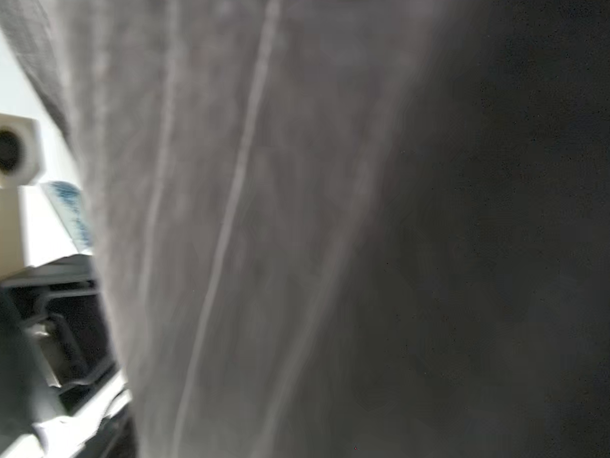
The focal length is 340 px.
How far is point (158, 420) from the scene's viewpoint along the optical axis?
9.4 centimetres

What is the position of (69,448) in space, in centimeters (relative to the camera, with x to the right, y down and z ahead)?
(-12.9, 11.2, 16.9)

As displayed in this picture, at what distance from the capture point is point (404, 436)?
6.9 centimetres

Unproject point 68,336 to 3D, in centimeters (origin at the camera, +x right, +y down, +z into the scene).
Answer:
(-11.2, 4.8, 14.7)

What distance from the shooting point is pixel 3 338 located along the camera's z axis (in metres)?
0.129

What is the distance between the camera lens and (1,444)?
127 millimetres

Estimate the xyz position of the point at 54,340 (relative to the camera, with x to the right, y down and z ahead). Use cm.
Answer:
(-11.6, 4.8, 14.3)

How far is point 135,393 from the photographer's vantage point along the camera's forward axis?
99 millimetres

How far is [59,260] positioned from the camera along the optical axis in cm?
16.2

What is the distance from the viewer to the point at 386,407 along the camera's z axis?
71 millimetres

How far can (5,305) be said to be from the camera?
0.128 m

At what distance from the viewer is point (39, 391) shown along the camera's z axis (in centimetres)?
13.7
